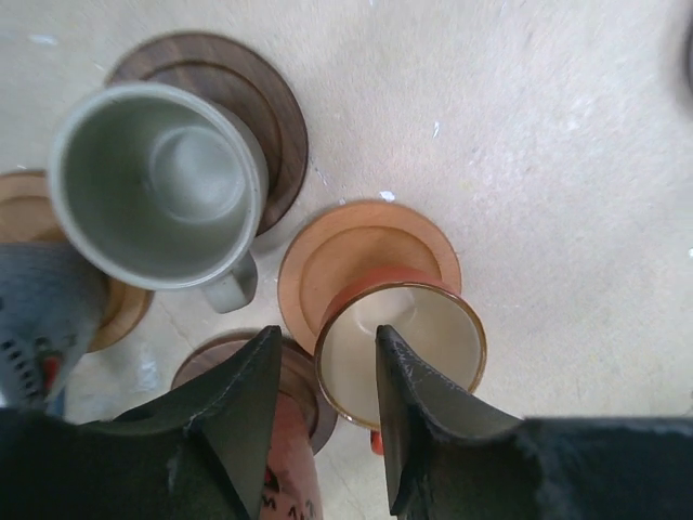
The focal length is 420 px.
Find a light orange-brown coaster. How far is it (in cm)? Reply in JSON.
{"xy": [357, 244], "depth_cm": 19.9}
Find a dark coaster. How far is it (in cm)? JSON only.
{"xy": [233, 87], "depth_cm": 17.4}
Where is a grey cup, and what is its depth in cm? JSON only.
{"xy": [157, 184], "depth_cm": 18.3}
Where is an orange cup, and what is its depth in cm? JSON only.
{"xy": [433, 325], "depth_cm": 20.1}
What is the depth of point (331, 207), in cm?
19.9
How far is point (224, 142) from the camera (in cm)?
17.7
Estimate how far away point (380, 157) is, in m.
0.193
